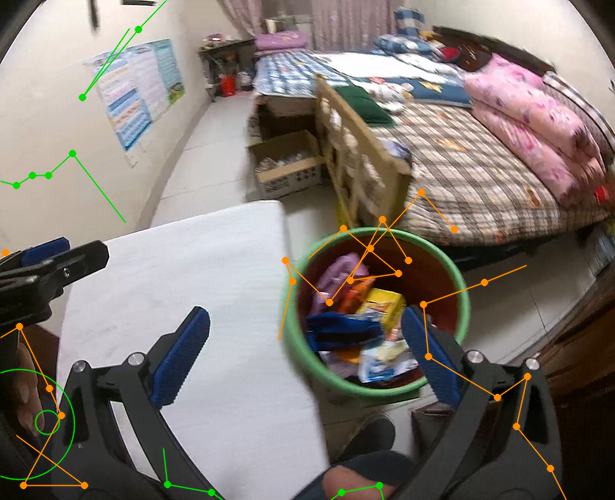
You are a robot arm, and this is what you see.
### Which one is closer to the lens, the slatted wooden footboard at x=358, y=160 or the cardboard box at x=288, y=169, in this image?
the slatted wooden footboard

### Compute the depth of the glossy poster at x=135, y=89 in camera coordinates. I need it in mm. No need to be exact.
900 millimetres

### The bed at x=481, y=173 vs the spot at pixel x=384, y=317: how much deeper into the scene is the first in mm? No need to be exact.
201 millimetres

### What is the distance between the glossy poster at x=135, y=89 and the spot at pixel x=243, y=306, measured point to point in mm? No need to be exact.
1480 millimetres

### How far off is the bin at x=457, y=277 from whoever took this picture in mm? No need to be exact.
270 millimetres

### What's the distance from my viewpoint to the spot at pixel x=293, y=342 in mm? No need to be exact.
247 millimetres

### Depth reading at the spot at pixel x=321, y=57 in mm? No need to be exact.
1439 millimetres

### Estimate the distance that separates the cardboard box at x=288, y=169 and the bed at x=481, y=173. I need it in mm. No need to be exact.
725 millimetres

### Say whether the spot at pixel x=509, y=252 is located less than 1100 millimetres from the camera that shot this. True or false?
true

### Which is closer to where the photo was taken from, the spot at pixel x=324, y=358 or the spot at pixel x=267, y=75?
the spot at pixel x=324, y=358

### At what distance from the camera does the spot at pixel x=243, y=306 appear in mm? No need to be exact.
315 millimetres

